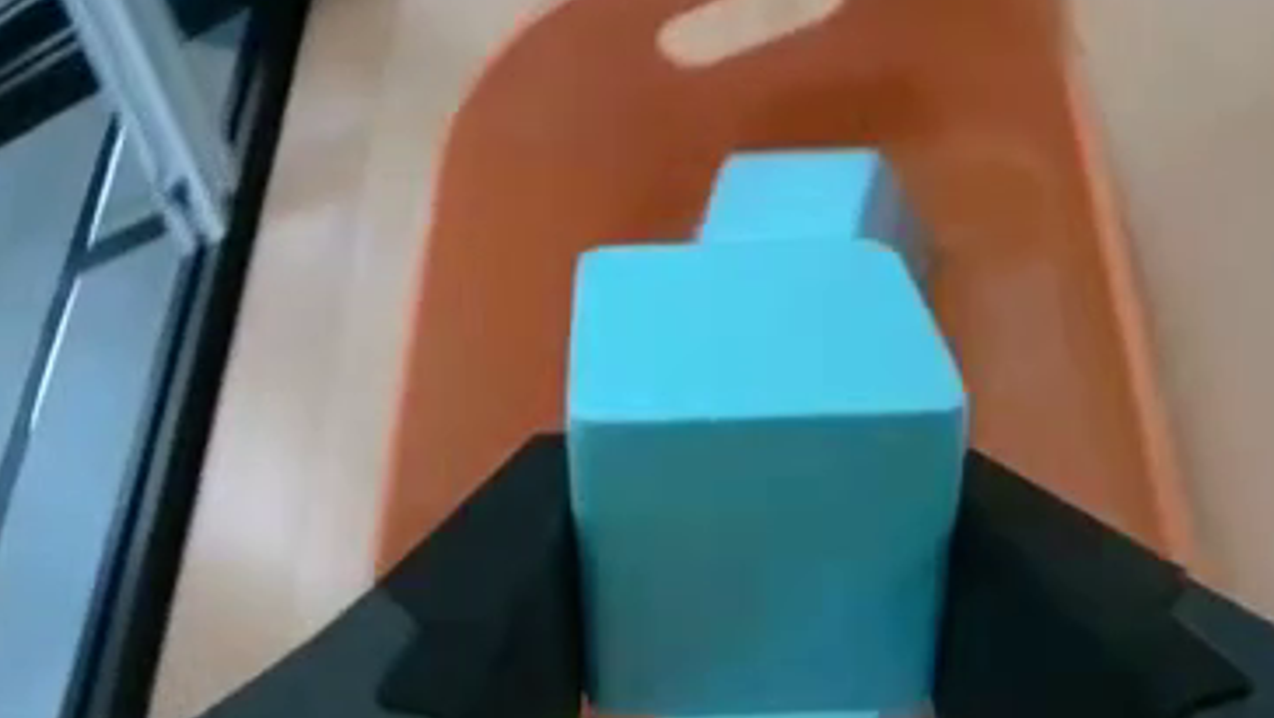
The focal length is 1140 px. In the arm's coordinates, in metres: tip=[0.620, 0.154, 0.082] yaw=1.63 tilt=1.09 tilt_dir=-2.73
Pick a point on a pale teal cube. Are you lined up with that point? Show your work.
Pale teal cube: pixel (768, 422)
Going straight down, the gripper lands at: (758, 479)
Error right in the image ≈ 0.014 m
Error up in the image ≈ -0.009 m (measured in the arm's xy plane; from this camera angle, the point appears above the landing spot)
Image right, in the arm's axes = (cos(yaw), sin(yaw)) = (cos(1.63), sin(1.63)) = (-0.059, 0.998)
Image up, in the arm's axes = (-sin(yaw), cos(yaw)) = (-0.998, -0.059)
Move = error right * image right + error up * image up = 0.014 * (-0.059, 0.998) + (-0.009) * (-0.998, -0.059) = (0.008, 0.015) m
Goal = tip + move = (0.620, 0.154) + (0.008, 0.015) = (0.628, 0.169) m
Distance to move = sqrt(0.008^2 + 0.015^2) = 0.017 m
Lined up (within 0.02 m)? 0.017 < 0.02, so yes
